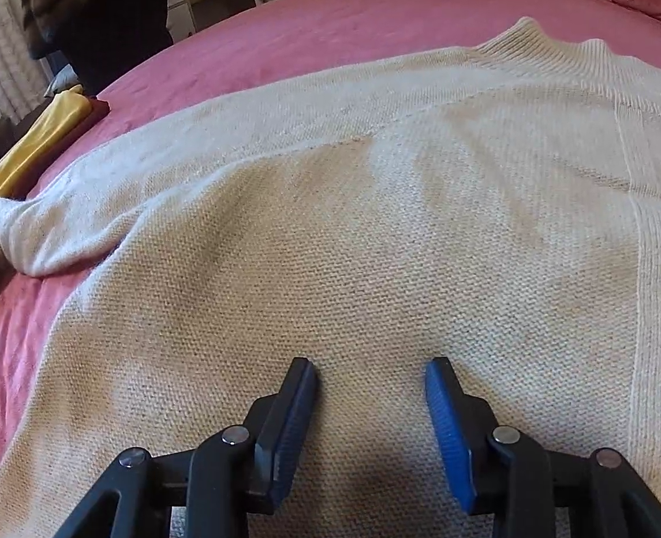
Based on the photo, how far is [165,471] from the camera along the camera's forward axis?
0.07 meters

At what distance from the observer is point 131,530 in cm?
4.4

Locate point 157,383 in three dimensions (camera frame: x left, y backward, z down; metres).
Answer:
(0.067, -0.120, 0.043)

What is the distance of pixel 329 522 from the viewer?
0.08 metres

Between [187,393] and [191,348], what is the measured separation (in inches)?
0.71

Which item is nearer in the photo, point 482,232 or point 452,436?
point 452,436

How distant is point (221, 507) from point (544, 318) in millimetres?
109

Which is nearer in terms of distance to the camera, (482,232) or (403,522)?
(403,522)

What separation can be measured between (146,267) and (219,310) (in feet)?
0.14

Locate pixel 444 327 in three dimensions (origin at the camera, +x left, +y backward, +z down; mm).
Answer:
(-38, -114, 20)

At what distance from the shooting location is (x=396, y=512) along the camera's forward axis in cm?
8.2

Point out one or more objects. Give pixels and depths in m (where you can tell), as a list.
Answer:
- cream knitted sweater [377,229]: 0.144 m
- pink bedspread [320,26]

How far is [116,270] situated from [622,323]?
0.21 metres

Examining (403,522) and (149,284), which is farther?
(149,284)

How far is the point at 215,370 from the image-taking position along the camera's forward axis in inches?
4.79

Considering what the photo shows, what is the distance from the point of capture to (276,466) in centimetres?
6.6

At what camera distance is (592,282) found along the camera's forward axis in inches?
4.13

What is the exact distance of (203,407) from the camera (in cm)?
11.4
